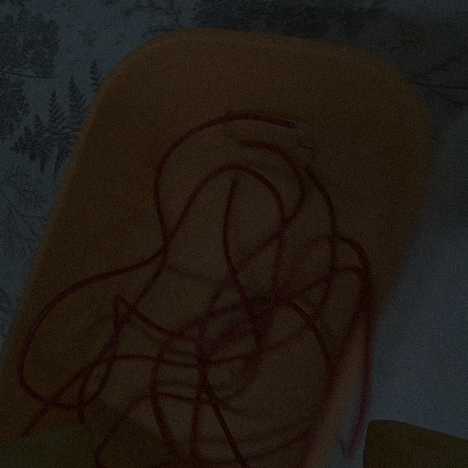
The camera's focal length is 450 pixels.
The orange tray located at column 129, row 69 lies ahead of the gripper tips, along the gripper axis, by 171 mm.
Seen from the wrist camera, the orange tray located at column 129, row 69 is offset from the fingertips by 46 mm left.
